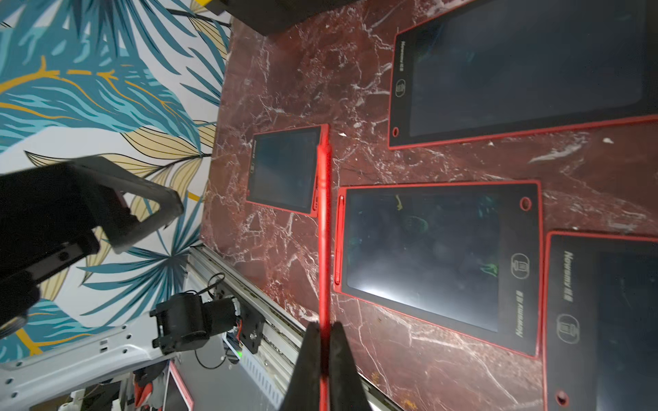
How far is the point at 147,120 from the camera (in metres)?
0.590

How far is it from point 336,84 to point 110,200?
0.322 metres

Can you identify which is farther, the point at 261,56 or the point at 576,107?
the point at 261,56

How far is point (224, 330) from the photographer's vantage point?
464mm

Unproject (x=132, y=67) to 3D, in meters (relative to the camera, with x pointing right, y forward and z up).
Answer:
(-0.459, 0.554, 0.303)

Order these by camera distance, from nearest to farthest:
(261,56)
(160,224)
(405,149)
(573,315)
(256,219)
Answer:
1. (160,224)
2. (573,315)
3. (405,149)
4. (256,219)
5. (261,56)

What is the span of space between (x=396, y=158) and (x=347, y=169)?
0.076 meters

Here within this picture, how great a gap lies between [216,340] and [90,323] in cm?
32.2

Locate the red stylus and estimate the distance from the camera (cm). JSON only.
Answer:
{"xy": [324, 232], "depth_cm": 7.7}

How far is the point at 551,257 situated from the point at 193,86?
0.804m

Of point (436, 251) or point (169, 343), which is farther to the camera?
point (169, 343)

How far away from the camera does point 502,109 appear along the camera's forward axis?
0.224 meters

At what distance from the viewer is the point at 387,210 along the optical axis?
0.965ft

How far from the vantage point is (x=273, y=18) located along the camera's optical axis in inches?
17.24

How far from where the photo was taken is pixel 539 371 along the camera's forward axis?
7.73 inches

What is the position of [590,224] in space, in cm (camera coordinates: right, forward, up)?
(21.4, 18.4, -1.6)

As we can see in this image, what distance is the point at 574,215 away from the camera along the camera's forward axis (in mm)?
190

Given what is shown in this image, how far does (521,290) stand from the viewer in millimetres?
205
